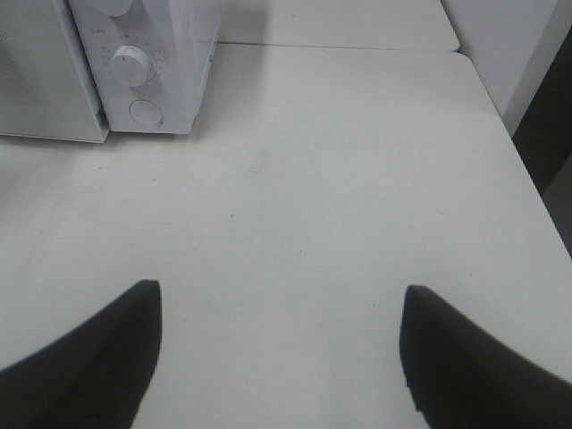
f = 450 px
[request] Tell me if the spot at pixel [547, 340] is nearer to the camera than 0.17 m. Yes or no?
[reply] no
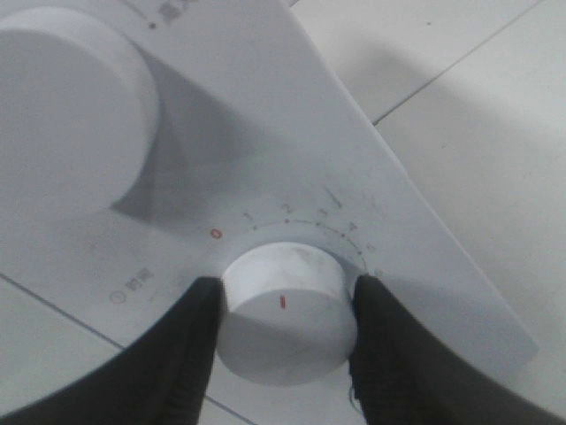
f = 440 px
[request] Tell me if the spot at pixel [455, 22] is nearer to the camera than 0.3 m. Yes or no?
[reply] no
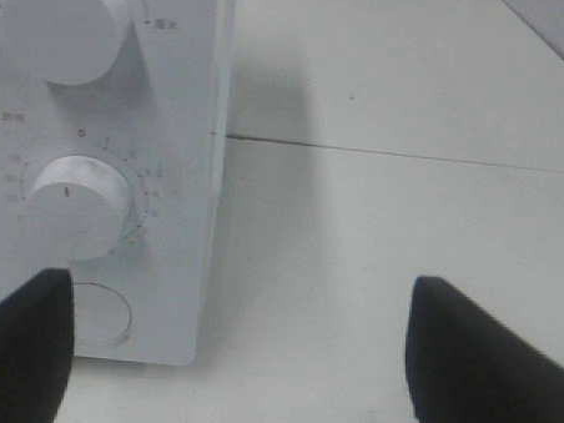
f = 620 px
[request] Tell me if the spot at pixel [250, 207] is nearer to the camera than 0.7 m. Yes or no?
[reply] yes
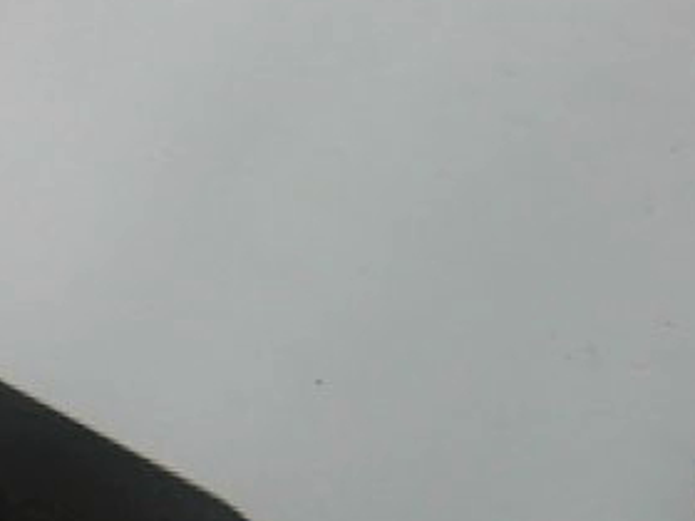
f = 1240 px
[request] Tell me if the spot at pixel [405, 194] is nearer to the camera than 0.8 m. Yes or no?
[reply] yes
